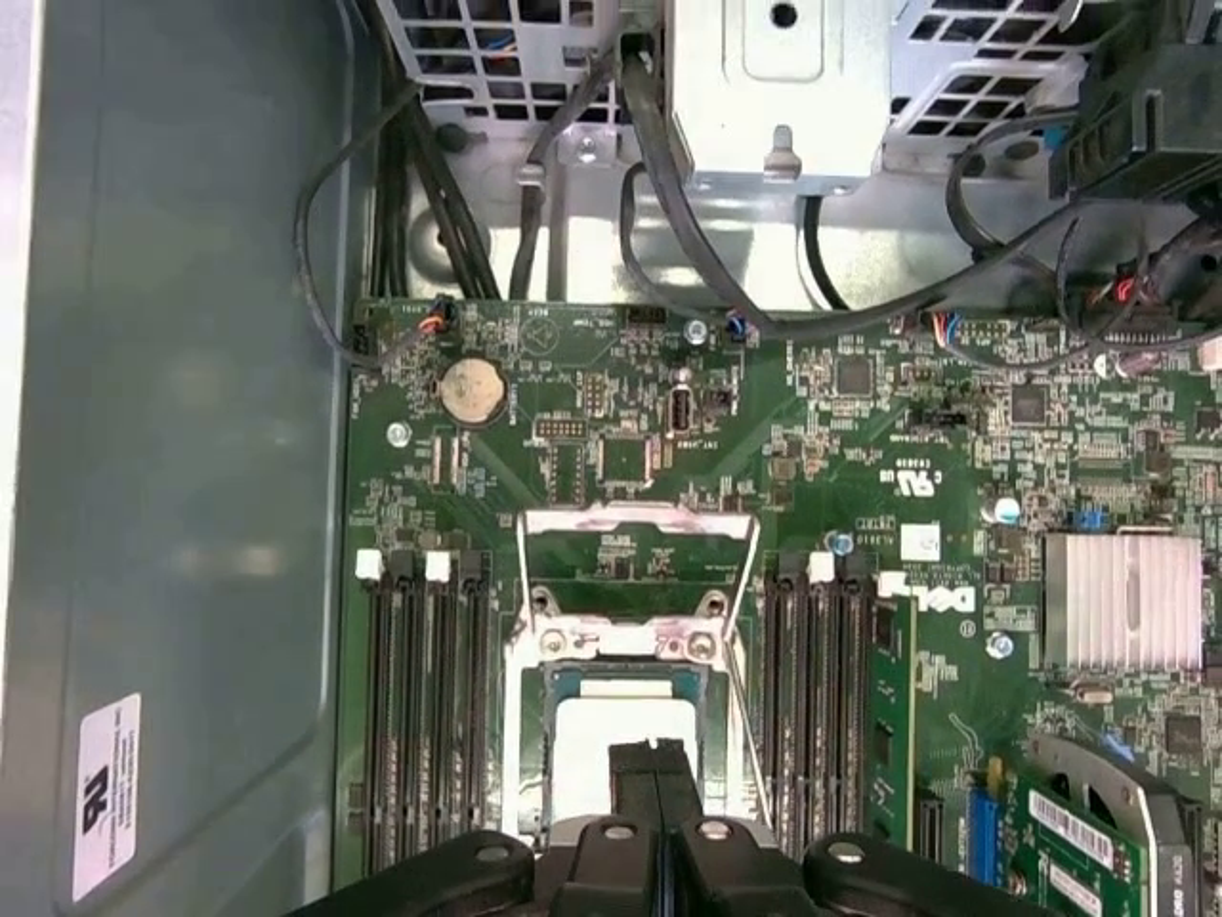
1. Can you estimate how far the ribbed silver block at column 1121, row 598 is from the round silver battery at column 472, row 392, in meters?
approx 0.212 m
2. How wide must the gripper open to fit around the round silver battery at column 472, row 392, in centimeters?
Roughly 1.9 cm.
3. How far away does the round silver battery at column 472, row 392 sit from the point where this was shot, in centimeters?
It's about 23.7 cm away.
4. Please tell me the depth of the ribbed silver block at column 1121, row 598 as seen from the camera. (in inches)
Around 9.2 in.
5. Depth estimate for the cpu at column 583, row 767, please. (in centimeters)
It's roughly 22.9 cm from the lens.
